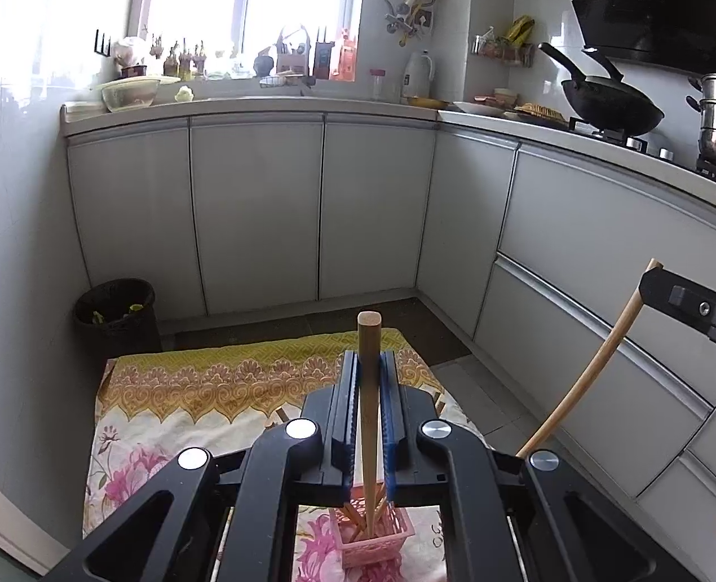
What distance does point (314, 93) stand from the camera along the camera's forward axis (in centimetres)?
134.1

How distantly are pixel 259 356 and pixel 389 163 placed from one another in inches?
30.57

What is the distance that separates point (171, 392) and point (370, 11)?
1.68 metres

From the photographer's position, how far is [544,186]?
740 millimetres

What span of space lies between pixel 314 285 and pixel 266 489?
118.2 cm

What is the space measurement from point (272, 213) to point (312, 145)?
0.797 feet

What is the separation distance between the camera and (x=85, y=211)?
785 mm

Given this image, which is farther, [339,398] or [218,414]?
[218,414]

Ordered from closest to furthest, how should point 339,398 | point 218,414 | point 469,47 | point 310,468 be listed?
point 310,468, point 339,398, point 218,414, point 469,47

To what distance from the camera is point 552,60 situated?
1064 mm

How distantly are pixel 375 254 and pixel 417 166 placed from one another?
35.4 cm

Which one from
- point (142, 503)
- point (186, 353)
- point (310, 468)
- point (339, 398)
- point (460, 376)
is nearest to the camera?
point (142, 503)

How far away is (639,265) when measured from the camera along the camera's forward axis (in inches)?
21.00

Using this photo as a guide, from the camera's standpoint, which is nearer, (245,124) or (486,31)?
(245,124)

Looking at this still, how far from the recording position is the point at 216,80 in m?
1.21

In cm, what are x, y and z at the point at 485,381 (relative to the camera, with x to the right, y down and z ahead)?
(41.3, 29.9, 106.1)

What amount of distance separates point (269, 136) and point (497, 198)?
678mm

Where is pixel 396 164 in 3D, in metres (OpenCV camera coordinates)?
(0.126, -0.423, 1.113)

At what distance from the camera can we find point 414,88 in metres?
1.39

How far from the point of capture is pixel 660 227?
472 mm

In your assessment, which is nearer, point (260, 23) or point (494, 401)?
point (494, 401)

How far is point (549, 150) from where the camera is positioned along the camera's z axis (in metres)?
0.70

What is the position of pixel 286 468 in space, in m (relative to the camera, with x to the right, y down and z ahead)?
(-0.016, 0.039, 0.068)
